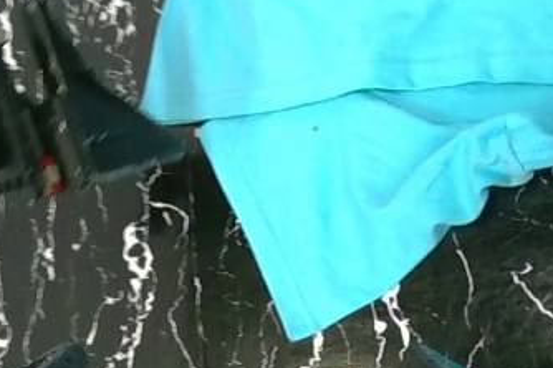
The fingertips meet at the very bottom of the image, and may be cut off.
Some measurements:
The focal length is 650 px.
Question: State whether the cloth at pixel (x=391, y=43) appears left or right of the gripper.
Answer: For alignment with the cloth at pixel (x=391, y=43), the direction of travel is right.

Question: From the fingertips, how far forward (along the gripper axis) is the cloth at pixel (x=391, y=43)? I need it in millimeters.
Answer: Along where the gripper points, the separation between its tips and the cloth at pixel (x=391, y=43) is 279 millimetres.

